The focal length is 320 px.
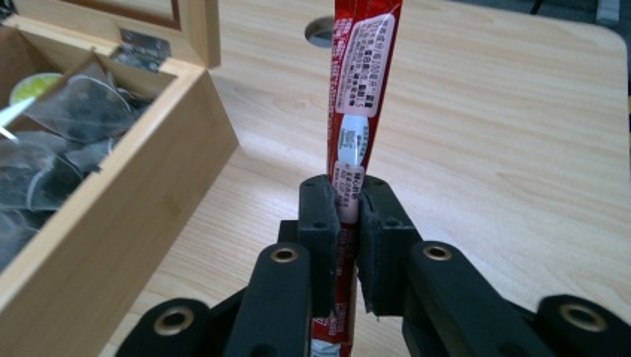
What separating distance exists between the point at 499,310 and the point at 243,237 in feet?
0.581

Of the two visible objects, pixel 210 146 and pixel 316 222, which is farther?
pixel 210 146

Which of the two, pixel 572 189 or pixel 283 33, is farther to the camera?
pixel 283 33

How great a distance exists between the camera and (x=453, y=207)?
213 millimetres

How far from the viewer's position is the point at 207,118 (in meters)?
0.206

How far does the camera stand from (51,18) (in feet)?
0.711

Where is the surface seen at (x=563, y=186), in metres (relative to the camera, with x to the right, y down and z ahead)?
(0.167, 0.006, 0.216)

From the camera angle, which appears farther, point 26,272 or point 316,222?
point 26,272

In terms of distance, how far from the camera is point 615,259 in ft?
0.624

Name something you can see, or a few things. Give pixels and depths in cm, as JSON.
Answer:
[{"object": "red stick sachet", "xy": [357, 95], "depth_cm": 8.7}]

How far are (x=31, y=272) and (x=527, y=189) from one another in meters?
0.274

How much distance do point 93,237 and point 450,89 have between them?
264 mm

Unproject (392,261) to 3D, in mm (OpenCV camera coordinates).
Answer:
(18, 19, 76)

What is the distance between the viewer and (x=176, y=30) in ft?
0.606

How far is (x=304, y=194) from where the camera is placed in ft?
0.301

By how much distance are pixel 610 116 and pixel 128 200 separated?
0.333 metres

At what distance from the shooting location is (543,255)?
0.636 feet

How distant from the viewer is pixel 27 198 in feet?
0.523
